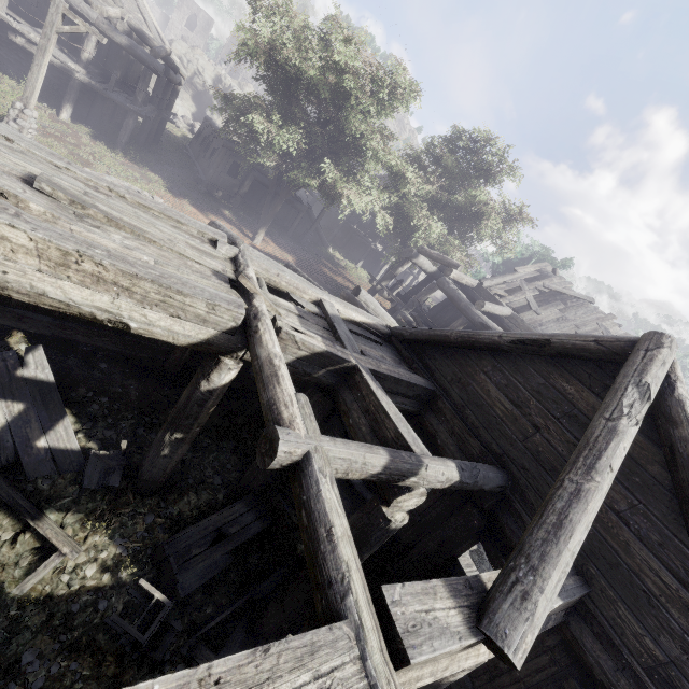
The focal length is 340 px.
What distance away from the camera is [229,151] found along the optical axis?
21.8 m

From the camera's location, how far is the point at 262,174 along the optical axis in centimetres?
2327

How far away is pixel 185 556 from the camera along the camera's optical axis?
5.97 meters

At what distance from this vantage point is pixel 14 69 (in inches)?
672

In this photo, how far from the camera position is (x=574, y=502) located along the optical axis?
11.5 feet

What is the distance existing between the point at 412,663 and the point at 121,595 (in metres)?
5.27

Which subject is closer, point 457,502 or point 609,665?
point 609,665

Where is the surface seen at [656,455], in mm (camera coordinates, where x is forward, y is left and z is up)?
(4801, -4343, -1553)

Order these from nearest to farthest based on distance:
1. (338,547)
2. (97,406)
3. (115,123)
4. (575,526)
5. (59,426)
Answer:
(338,547) → (575,526) → (59,426) → (97,406) → (115,123)

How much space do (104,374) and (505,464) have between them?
808cm

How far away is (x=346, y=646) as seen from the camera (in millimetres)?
2227

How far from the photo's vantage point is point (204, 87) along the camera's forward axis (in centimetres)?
3706

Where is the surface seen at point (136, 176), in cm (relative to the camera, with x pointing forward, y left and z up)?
(1694, 1024, 828)

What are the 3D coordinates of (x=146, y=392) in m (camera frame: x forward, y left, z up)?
(7.56, 4.34, -1.05)

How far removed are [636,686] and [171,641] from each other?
21.2ft

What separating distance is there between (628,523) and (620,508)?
0.19m

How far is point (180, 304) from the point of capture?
14.3 feet

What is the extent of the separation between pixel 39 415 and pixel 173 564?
3.38 m

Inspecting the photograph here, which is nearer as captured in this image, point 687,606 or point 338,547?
point 338,547

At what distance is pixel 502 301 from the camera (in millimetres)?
15953

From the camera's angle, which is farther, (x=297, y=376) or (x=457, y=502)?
(x=457, y=502)

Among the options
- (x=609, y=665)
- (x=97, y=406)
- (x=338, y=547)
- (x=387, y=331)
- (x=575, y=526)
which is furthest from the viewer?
(x=387, y=331)

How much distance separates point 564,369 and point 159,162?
2404cm
